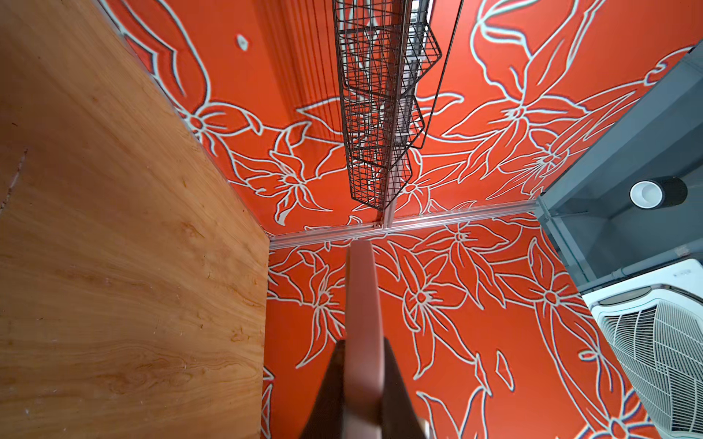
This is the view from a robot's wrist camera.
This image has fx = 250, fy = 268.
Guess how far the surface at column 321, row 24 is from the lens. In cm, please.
35.7 cm
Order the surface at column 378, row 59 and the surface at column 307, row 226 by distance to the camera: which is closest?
the surface at column 378, row 59
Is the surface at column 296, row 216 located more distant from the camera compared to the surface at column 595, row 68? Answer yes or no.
yes
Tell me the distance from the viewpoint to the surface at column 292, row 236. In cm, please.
84.1 cm
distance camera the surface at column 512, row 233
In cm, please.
84.2 cm
